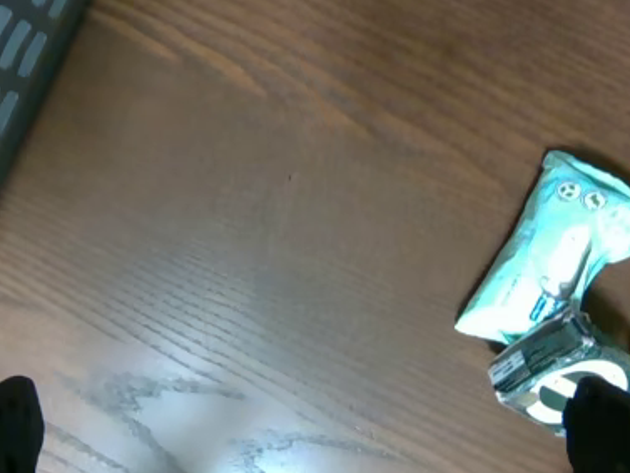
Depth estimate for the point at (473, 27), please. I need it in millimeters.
340 mm
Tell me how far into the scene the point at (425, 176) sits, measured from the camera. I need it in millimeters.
346 mm
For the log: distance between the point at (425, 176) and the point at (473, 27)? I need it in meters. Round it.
0.10 m
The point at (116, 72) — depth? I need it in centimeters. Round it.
34 cm
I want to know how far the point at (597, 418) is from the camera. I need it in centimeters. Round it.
8 cm
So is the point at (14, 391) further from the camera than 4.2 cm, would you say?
yes
